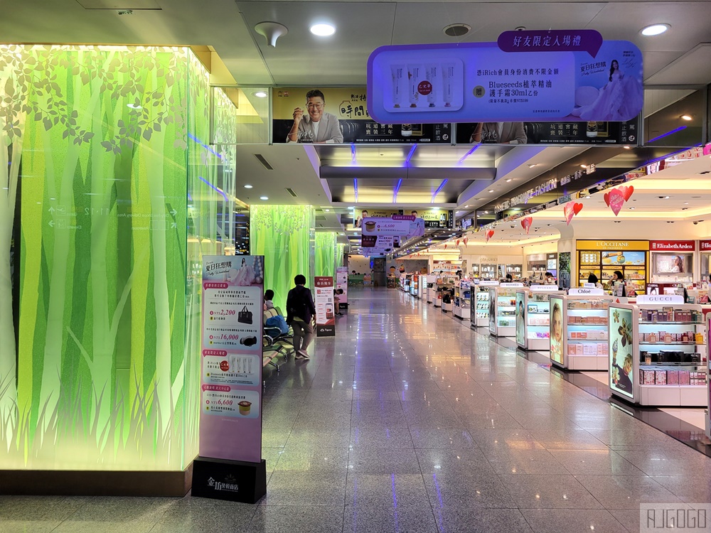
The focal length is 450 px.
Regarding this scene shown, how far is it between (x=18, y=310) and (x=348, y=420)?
3.25 meters

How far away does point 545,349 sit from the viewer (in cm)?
945

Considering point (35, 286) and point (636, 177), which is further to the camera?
point (636, 177)

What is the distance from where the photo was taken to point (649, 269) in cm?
1661

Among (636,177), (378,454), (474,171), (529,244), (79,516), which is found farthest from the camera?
(529,244)

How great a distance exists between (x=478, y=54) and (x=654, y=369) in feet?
15.8

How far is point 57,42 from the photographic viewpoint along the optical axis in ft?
11.6

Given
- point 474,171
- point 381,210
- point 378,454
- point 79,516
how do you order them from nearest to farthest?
1. point 79,516
2. point 378,454
3. point 474,171
4. point 381,210

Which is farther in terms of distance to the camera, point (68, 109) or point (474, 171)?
point (474, 171)

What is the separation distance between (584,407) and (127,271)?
208 inches

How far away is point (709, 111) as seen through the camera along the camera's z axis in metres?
4.13

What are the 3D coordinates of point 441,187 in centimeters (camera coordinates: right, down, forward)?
(246, -225, 1295)

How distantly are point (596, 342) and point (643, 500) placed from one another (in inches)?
189

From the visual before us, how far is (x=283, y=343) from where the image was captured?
1019 cm

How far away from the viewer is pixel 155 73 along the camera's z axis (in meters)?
3.60

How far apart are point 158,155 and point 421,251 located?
32550mm

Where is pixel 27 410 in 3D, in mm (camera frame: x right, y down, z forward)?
(-2593, 1138, 3572)

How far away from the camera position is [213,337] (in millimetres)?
3398

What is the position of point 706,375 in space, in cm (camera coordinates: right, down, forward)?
(401, 125, 517)

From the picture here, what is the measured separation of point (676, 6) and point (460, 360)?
21.4 feet

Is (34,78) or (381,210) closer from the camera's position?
(34,78)

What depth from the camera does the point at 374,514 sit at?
10.0 feet

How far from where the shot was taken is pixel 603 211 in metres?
14.7
